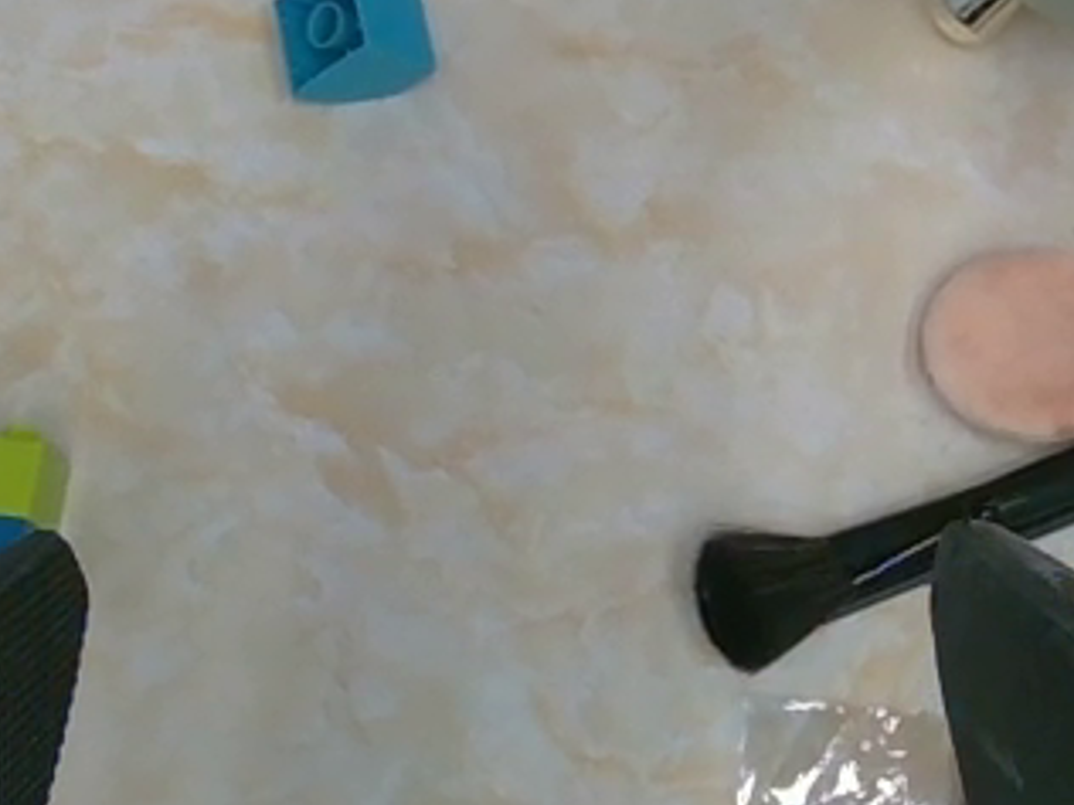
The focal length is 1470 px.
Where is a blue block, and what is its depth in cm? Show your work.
Pixel: (358, 39)
Endpoints: (280, 38), (424, 14)
Span in the image = sqrt((424 - 280)**2 + (38 - 14)**2) = 146 px
Actual span ~ 4.2 cm
Distance = focal length * actual span / span in the image = 1470 * 4.2 / 146 = 42.3 cm
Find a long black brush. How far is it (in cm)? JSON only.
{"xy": [776, 582], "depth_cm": 37.8}
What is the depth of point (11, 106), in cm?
41.9
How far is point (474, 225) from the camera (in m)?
0.417
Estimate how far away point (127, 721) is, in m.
0.373
